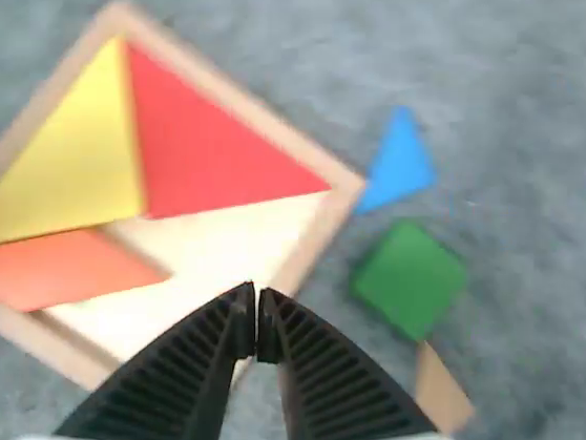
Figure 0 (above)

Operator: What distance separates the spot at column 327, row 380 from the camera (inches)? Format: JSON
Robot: {"result_in": 3.7}
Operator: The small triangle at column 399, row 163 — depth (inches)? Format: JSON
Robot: {"result_in": 7.3}
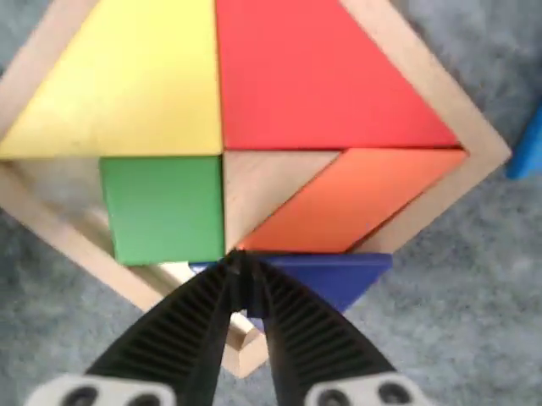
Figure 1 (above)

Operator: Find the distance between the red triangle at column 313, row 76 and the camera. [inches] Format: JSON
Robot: {"result_in": 4.2}
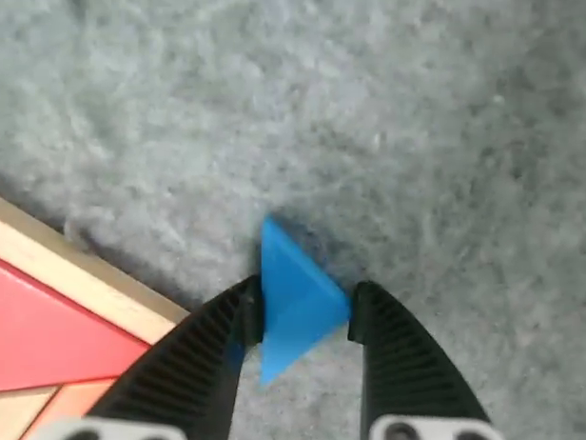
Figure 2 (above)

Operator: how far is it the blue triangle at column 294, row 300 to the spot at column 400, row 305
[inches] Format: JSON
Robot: {"result_in": 1.0}
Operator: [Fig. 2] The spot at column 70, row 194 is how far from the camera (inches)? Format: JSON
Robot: {"result_in": 4.3}
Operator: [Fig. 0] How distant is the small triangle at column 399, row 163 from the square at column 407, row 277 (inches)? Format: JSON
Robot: {"result_in": 1.7}
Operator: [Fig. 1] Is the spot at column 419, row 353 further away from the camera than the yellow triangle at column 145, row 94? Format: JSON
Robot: {"result": true}
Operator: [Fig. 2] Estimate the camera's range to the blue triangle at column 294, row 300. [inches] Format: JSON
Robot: {"result_in": 4.5}
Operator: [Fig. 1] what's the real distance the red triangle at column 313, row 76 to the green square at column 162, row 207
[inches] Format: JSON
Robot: {"result_in": 2.4}
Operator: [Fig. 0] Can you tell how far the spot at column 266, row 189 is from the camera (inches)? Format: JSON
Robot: {"result_in": 7.1}
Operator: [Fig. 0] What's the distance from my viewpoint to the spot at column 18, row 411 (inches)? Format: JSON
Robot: {"result_in": 6.9}
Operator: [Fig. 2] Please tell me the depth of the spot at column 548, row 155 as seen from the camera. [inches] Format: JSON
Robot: {"result_in": 4.3}
